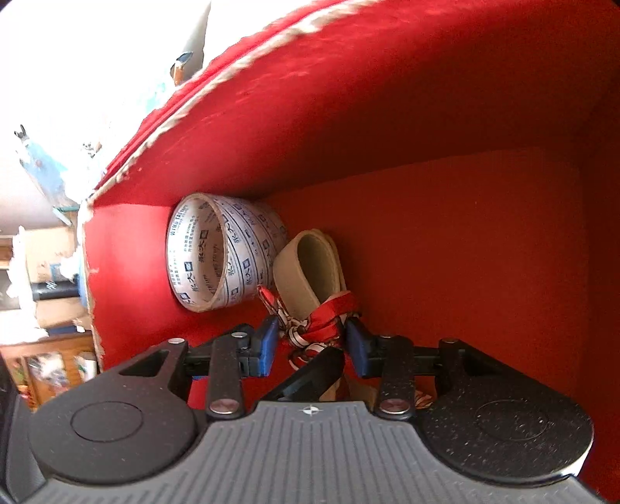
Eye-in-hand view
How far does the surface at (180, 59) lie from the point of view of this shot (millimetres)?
395 millimetres
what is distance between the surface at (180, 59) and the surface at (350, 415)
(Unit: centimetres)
56.7 centimetres
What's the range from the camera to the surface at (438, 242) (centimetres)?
16.9 centimetres
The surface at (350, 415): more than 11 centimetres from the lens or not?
no
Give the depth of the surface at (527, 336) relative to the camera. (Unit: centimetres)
13.7 centimetres
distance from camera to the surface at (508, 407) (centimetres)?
4.8 centimetres
